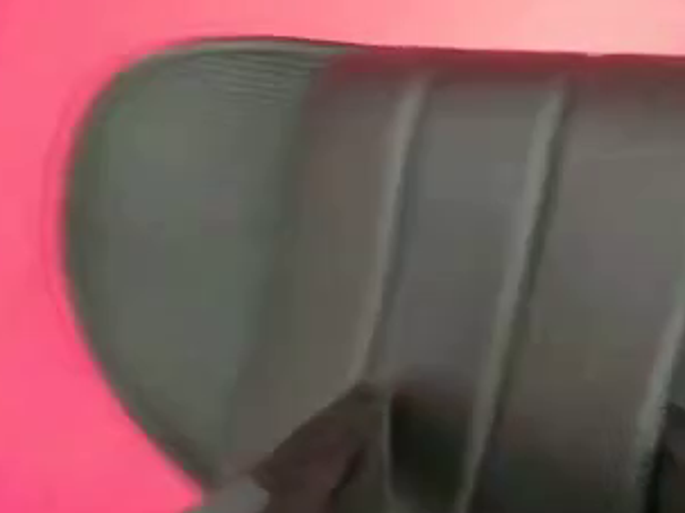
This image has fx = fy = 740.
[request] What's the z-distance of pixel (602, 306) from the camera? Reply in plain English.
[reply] The z-distance from the camera to pixel (602, 306) is 0.084 m.
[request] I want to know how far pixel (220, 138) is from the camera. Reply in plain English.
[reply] Pixel (220, 138) has a depth from the camera of 0.142 m.
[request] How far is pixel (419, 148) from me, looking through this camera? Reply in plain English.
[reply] Pixel (419, 148) has a depth from the camera of 0.099 m.
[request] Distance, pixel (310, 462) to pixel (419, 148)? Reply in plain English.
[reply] The estimated distance from pixel (419, 148) to pixel (310, 462) is 0.045 m.
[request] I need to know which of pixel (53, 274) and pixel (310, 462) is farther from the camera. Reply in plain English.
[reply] Of pixel (53, 274) and pixel (310, 462), the one farther from the camera is pixel (53, 274).
